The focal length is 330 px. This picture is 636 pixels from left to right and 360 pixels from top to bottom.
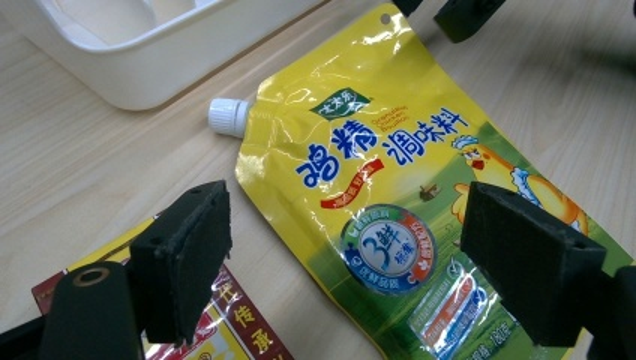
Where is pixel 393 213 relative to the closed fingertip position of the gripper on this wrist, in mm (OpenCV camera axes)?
(26, 8, 41)

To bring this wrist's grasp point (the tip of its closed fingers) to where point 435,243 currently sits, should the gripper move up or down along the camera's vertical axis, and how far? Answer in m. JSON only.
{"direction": "down", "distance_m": 0.021}

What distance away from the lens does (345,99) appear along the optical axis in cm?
19.5

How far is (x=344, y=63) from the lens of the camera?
213 millimetres

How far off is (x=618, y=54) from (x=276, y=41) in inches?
11.45

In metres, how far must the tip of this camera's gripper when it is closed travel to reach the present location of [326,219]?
0.042

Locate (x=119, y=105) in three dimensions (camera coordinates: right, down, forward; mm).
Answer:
(-111, -42, 180)

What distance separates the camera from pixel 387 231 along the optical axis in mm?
150

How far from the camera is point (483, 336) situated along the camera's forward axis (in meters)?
0.129

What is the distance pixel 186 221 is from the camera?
73 mm

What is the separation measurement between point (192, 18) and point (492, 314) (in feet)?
0.644

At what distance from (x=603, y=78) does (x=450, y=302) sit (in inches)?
9.89

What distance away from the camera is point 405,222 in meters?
0.152

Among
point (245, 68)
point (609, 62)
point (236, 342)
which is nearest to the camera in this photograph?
point (236, 342)

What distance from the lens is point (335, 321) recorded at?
0.145m

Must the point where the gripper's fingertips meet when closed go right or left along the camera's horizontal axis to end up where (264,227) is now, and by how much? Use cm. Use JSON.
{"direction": "left", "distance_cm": 3.7}

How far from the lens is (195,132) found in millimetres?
190

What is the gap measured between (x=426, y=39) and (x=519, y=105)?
8.7 cm

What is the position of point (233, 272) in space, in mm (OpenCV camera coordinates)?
(-40, 43, 152)

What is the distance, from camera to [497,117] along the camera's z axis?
223 mm

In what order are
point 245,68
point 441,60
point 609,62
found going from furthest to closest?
1. point 609,62
2. point 441,60
3. point 245,68

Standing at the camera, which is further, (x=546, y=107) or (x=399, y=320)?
(x=546, y=107)

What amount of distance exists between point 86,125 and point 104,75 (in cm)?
4.3

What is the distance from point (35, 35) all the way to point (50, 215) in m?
0.105

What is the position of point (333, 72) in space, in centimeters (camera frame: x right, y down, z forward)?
(1.0, -7.0, 21.1)

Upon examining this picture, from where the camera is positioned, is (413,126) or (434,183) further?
(413,126)

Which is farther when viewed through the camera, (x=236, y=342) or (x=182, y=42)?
(x=182, y=42)
